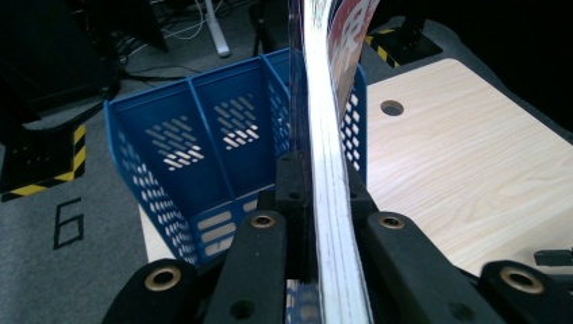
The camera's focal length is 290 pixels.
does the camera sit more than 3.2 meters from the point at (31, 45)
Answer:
nope
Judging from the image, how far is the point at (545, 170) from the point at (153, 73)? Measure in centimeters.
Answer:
196.2 centimeters
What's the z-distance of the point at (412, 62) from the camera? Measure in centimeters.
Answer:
170.4 centimeters
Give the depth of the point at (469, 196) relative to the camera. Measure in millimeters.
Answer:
516 millimeters
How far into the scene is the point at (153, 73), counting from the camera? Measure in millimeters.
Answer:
1861 millimeters
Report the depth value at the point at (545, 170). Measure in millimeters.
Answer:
541 millimeters
